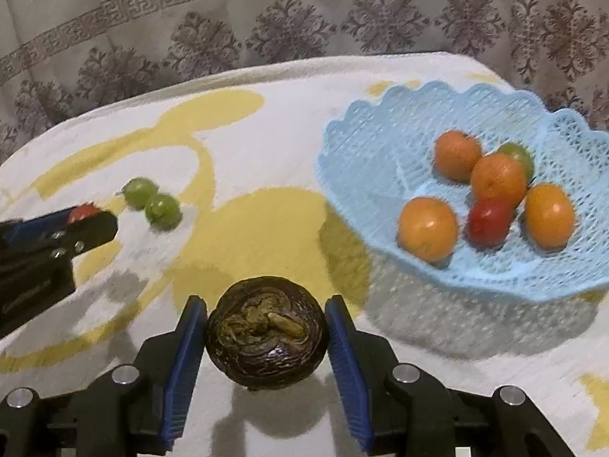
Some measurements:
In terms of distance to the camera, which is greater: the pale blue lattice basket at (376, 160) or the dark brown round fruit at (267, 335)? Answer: The more distant is the pale blue lattice basket.
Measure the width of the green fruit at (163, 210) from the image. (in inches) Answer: Approximately 1.2 in.
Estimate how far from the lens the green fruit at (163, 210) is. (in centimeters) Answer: Looks like 28.2 cm.
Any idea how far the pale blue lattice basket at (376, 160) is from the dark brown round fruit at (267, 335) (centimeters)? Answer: Roughly 17.9 cm in a straight line.
